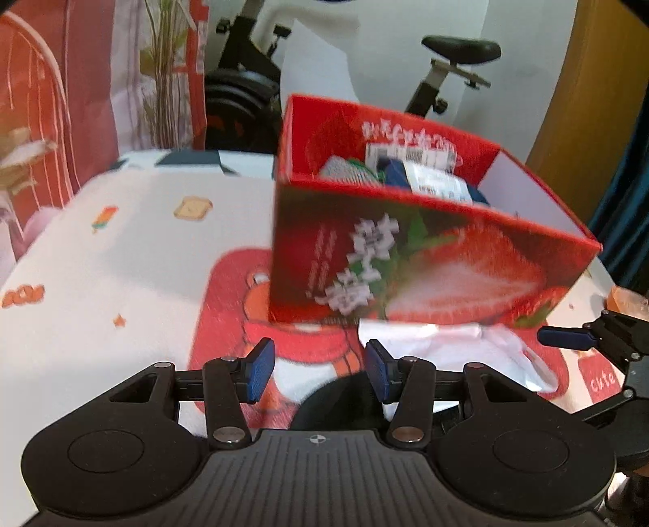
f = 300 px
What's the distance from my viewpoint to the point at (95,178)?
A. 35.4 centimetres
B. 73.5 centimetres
A. 35.4 centimetres
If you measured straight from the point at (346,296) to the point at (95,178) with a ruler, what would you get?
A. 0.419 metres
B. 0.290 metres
A. 0.419 metres
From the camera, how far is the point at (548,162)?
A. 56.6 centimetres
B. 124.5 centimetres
A. 56.6 centimetres
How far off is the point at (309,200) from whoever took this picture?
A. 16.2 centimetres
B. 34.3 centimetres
A. 16.2 centimetres
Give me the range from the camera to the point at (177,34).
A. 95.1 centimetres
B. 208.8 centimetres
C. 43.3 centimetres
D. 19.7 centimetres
C. 43.3 centimetres
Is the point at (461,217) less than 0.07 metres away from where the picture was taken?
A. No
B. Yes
A. No
